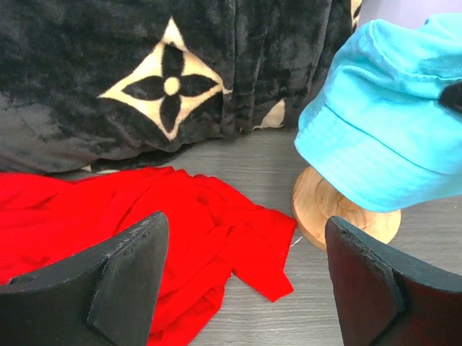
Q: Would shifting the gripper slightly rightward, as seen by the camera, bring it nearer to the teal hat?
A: yes
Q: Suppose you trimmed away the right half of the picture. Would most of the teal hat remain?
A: no
